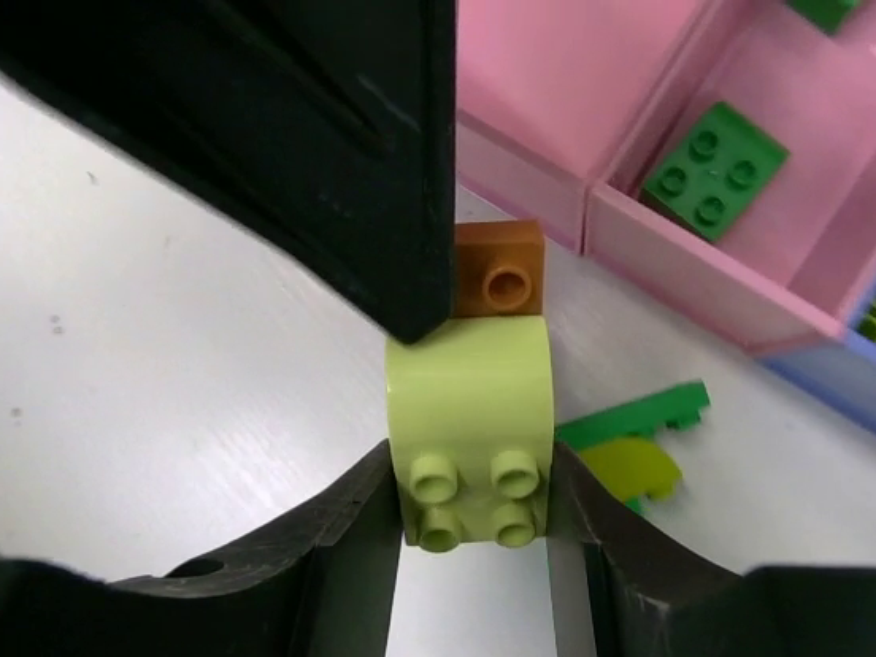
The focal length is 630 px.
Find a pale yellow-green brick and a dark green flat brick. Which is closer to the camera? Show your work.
Pale yellow-green brick: pixel (470, 389), depth ≈ 12.0 cm
Dark green flat brick: pixel (716, 159), depth ≈ 21.2 cm
Depths: 12.0 < 21.2
Answer: pale yellow-green brick
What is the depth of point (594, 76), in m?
0.17
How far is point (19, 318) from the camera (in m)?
0.26
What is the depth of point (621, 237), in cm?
18.6
